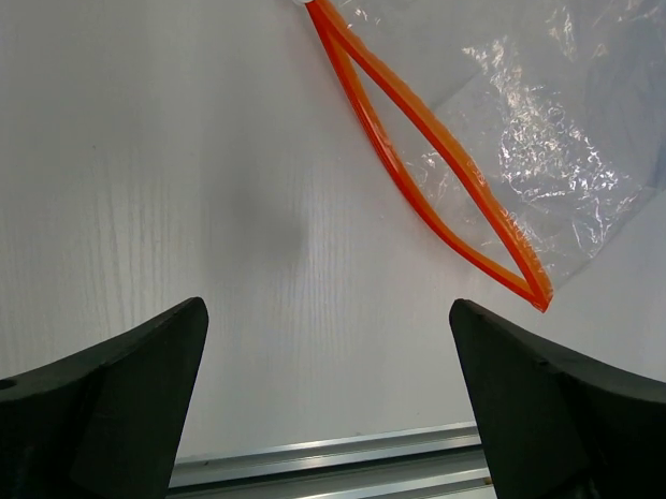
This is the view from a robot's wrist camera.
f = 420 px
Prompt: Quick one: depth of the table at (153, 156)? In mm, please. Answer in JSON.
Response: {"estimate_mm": 241}

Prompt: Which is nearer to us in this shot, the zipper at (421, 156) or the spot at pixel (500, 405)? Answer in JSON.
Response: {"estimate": "spot at pixel (500, 405)"}

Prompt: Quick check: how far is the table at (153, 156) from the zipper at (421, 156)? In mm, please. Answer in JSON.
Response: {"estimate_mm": 169}

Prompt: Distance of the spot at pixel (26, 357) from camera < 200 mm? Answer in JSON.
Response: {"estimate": false}

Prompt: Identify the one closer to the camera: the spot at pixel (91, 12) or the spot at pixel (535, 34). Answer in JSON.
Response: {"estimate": "spot at pixel (91, 12)"}

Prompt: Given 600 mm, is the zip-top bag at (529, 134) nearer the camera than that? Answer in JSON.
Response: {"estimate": true}

